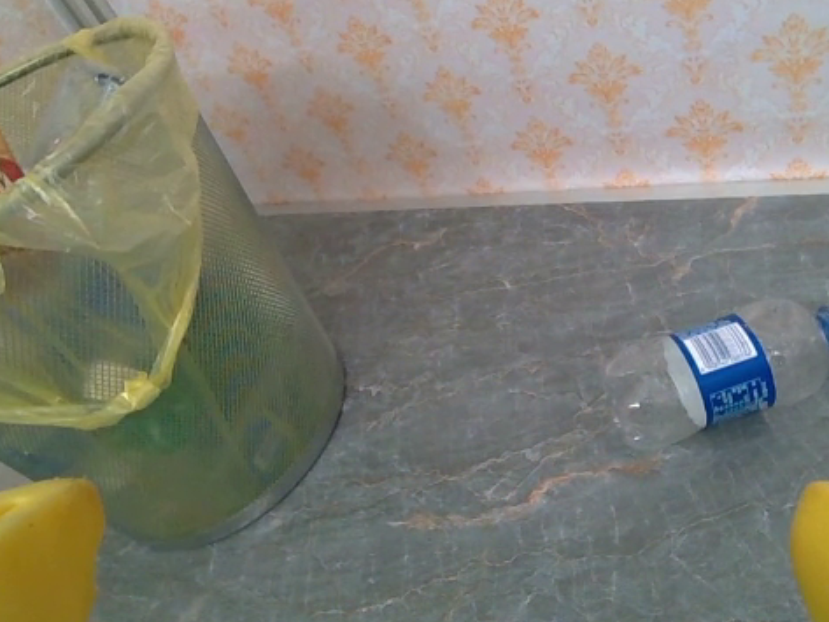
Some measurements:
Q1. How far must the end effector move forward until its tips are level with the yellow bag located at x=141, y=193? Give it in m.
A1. around 0.237 m

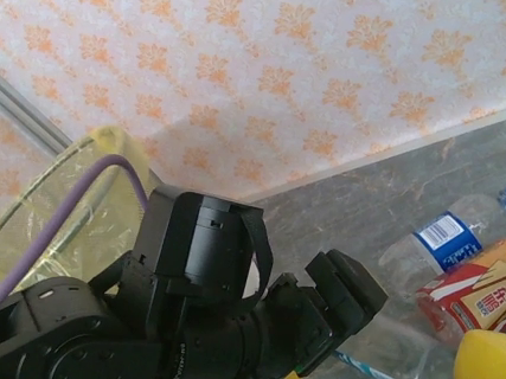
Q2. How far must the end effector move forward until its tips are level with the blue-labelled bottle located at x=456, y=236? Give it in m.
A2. around 0.293 m

